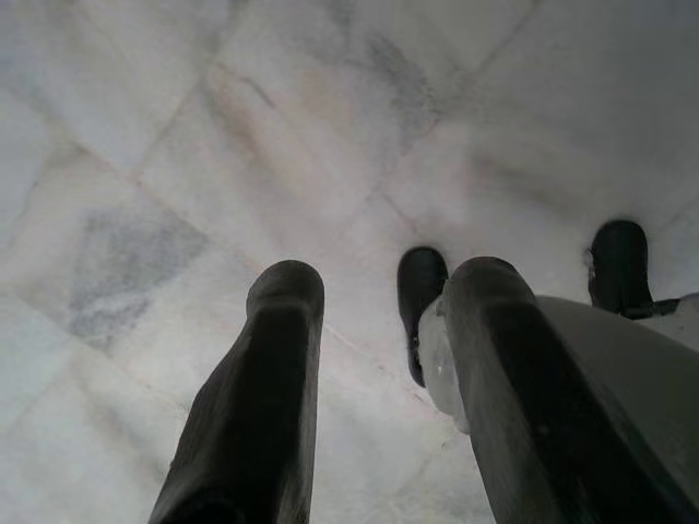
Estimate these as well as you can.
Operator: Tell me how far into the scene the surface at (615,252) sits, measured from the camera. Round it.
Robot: ~56cm.
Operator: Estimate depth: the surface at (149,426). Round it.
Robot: ~66cm.
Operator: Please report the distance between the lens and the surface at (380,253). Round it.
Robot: ~60cm.
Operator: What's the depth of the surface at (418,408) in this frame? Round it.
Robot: ~63cm.
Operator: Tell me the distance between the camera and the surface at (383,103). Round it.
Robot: ~56cm.
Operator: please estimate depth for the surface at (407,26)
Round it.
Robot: ~55cm.
